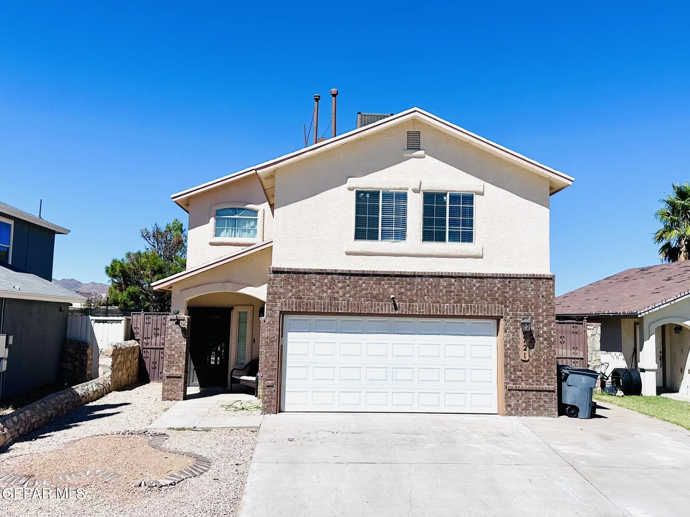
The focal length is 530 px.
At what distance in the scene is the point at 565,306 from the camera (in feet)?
75.8

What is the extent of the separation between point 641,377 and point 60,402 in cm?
1650

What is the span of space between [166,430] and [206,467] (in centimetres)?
274

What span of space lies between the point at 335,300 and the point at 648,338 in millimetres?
10944

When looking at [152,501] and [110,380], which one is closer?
[152,501]

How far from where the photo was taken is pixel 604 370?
18266 millimetres

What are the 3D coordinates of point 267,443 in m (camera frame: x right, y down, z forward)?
(-1.44, 3.42, 9.90)

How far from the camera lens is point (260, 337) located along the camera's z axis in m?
12.8

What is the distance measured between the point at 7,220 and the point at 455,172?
548 inches

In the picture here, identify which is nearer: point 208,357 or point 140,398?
point 140,398

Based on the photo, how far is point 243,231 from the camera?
18.2m

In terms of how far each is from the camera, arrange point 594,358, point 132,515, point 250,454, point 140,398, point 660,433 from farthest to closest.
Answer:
point 594,358 → point 140,398 → point 660,433 → point 250,454 → point 132,515

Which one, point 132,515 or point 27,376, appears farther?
point 27,376

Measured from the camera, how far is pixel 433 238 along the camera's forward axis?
1288 centimetres

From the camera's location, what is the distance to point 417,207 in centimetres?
1288

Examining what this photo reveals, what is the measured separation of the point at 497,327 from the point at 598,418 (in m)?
3.21

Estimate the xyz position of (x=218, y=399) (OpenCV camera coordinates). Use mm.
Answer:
(-3474, 3852, 14641)

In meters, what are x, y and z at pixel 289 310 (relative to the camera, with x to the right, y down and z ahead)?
(-1.29, 1.20, 12.44)

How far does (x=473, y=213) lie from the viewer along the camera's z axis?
13.0m

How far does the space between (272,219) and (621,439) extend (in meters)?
12.0

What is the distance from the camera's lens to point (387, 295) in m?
12.6

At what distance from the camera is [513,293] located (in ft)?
41.7

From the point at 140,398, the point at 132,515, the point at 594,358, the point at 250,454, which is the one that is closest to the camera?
the point at 132,515
